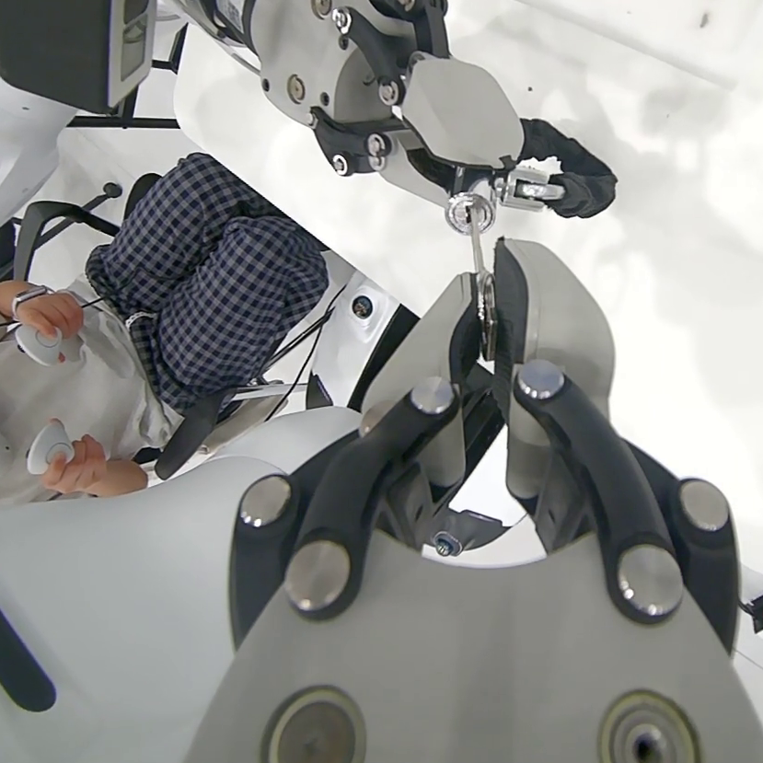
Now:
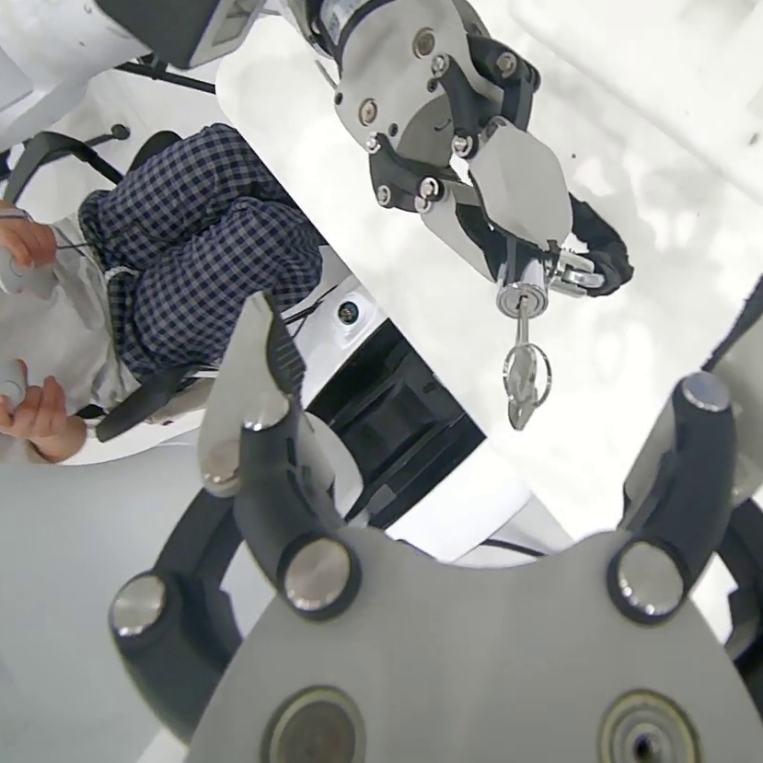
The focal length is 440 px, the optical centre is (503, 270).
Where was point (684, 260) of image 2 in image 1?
[667, 171]
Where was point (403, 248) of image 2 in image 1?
[391, 228]
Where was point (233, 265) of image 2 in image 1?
[239, 285]
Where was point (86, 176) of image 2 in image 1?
[90, 238]
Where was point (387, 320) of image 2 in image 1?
[400, 306]
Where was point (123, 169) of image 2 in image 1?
[119, 222]
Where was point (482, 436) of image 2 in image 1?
hidden
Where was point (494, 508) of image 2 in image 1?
hidden
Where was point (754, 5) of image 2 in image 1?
out of view
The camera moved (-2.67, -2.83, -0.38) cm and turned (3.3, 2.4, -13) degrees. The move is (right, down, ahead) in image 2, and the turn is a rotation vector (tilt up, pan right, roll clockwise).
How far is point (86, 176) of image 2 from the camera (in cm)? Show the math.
In image 1: (90, 238)
Lens distortion: too large to triangulate
Depth: about 148.8 cm
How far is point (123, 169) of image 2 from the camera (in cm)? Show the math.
In image 1: (119, 222)
Lens distortion: too large to triangulate
Depth: about 154.4 cm
